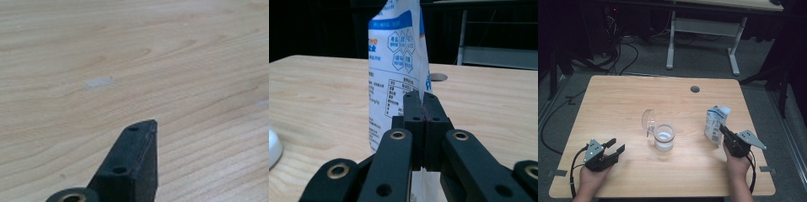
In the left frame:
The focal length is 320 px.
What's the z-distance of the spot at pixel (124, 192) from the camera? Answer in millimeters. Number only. 72
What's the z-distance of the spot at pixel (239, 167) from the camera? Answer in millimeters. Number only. 172
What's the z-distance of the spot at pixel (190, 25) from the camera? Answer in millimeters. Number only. 346
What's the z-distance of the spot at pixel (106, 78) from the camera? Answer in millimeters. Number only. 254
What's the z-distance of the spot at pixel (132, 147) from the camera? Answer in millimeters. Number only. 85
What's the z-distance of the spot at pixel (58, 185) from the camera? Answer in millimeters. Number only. 168
